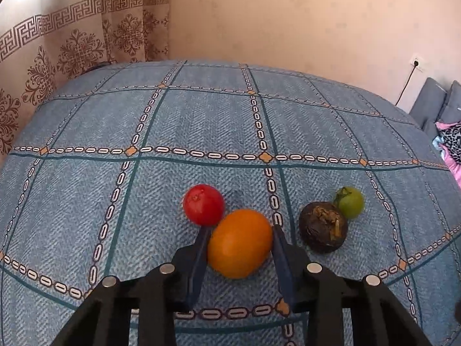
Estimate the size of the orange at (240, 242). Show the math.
Real size: about 3.3 cm
Endpoints: (216, 227), (265, 259)
Size in the image = sqrt((265 - 216)^2 + (259 - 227)^2) = 59 px
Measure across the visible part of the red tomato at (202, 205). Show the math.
Real size: about 2.7 cm
Endpoints: (183, 205), (224, 205)
Size in the image = 224 - 183 = 41 px
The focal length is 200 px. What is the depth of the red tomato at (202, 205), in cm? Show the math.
Distance = focal length * real size / size in the image = 200 * 2.7 / 41 = 13.2 cm
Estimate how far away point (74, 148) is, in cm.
15.0
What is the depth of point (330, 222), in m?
0.12
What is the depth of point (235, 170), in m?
0.17
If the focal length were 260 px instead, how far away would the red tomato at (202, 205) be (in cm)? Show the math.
Distance = focal length * real size / size in the image = 260 * 2.7 / 41 = 17.1 cm
